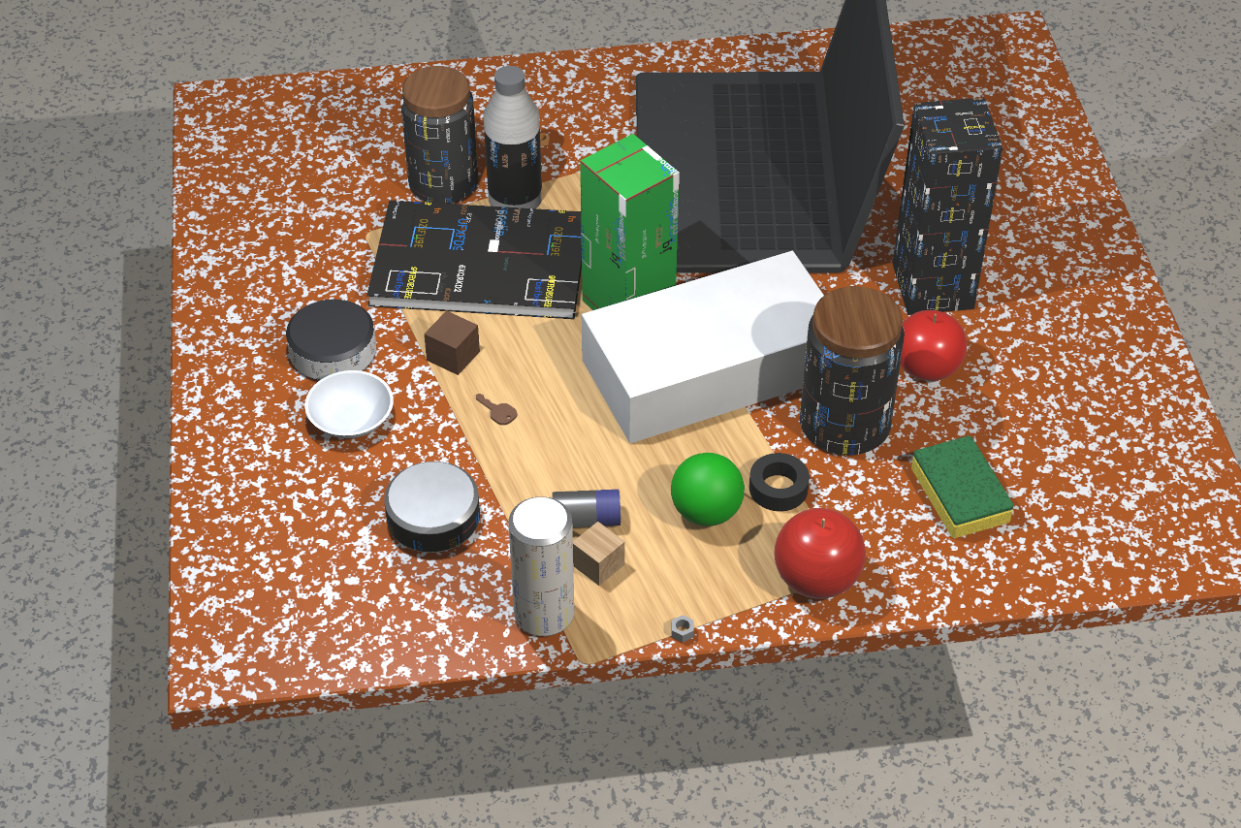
From the viewpoint of this photo, the laptop at (779, 149) is two hundred twenty-five centimetres away.
In camera coordinates, the cube at (452, 342) has a depth of two hundred three centimetres.
Between the surface at (1086, 5) and the surface at (763, 780), the lens is nearest to the surface at (763, 780).
From the camera, the surface at (47, 821) is more distant than the nut at (685, 623) by seventy-three centimetres.
